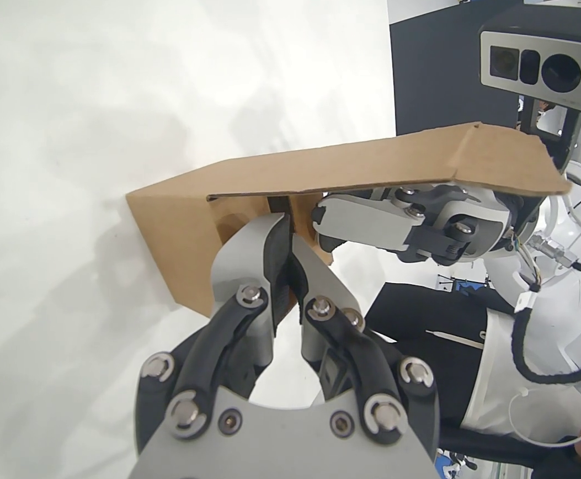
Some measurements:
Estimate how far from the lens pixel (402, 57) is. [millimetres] 890 mm.
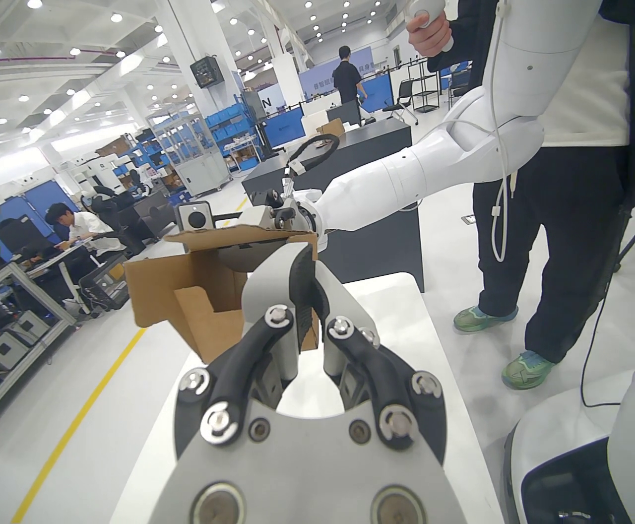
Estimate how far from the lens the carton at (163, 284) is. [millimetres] 138 mm.
